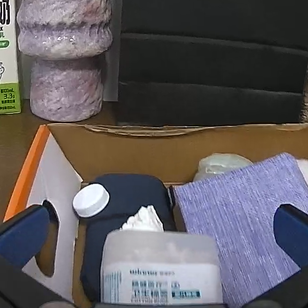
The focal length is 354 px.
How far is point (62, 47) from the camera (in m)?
0.426
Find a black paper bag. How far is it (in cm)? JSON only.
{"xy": [219, 7], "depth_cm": 43.0}
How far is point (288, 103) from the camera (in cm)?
47.5
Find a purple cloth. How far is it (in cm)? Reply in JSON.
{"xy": [250, 220], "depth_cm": 23.9}
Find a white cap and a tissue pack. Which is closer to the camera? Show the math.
White cap: pixel (90, 200), depth ≈ 27.2 cm
Tissue pack: pixel (160, 270), depth ≈ 17.3 cm
Compare the depths: 17.3 < 27.2
Closer to the camera: tissue pack
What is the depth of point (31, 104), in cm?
49.9
